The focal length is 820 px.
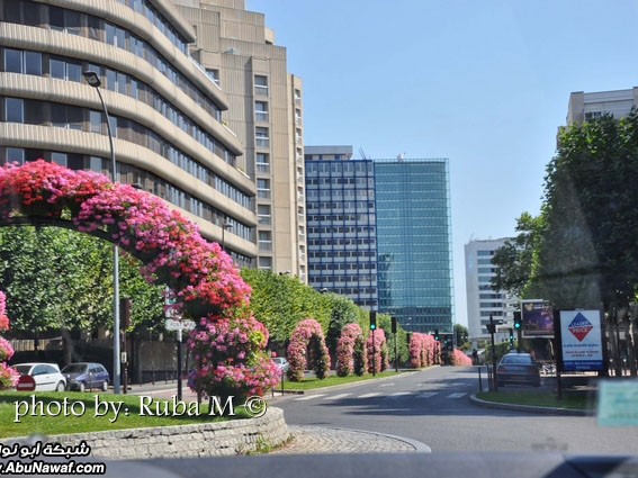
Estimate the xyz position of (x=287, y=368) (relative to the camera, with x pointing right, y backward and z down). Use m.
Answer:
(-1.61, -41.79, 6.60)

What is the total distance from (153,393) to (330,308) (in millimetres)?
38852

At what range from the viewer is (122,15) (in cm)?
4806

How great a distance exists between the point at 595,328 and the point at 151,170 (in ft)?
110

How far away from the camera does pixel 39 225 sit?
12.8 metres

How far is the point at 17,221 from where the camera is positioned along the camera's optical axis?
12906mm

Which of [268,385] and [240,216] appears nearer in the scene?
[268,385]

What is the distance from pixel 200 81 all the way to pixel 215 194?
847 cm

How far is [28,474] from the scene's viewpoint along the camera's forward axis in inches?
96.1

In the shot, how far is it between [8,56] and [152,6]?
12933 mm

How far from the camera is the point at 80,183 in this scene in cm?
1287

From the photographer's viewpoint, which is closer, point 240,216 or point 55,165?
point 55,165

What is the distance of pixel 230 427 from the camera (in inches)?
442

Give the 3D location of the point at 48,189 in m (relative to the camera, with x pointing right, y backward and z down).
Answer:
(-4.14, -12.59, -0.76)

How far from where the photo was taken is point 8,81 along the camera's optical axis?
42546 millimetres

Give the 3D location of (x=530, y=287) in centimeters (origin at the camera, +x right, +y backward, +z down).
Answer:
(1576, -6099, 361)

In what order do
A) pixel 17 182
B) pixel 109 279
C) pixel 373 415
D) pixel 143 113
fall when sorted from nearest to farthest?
1. pixel 17 182
2. pixel 373 415
3. pixel 109 279
4. pixel 143 113

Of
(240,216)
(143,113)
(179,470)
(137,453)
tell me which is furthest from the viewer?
(240,216)

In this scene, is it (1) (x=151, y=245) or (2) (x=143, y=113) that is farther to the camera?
(2) (x=143, y=113)

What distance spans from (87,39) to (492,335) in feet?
93.4

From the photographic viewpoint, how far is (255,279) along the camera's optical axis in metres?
55.5

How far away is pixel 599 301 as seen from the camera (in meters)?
26.8

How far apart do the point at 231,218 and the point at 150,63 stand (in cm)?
1877
